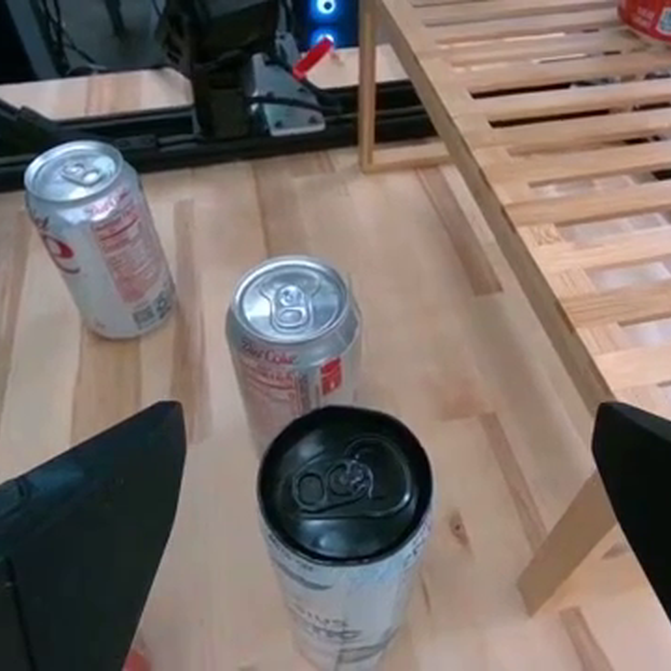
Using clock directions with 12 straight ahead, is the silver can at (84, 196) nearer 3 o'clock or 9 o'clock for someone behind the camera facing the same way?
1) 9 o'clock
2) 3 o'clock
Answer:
1)
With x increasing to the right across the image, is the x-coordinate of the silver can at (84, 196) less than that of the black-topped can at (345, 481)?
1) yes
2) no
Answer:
1)
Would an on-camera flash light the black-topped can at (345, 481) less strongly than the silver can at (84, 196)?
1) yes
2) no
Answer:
2)
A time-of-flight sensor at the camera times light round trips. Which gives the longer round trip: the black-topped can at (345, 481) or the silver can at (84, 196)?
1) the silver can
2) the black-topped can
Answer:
1)
